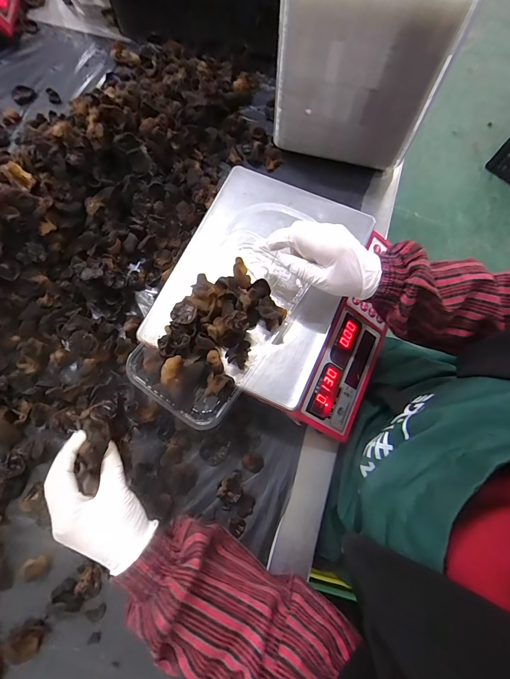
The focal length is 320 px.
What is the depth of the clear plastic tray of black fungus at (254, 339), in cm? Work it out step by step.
Edge pixels: (280, 271), (171, 413)
True span ≈ 21.7 cm
Span in pixels = √((280 − 171)² + (413 − 271)²) = 179 px
Depth = focal length × true span / span in pixels = 320 × 21.7 / 179 = 38.8 cm
